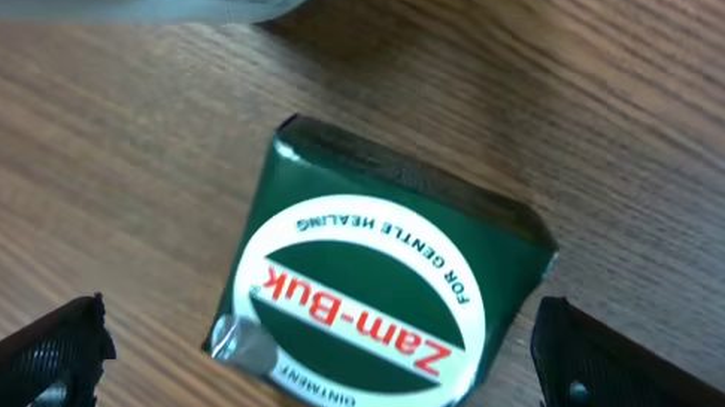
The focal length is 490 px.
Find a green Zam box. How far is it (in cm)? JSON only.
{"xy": [396, 260], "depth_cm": 10.1}
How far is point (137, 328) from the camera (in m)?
0.156
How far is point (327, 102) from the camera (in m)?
0.125
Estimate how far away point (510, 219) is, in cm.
10.7
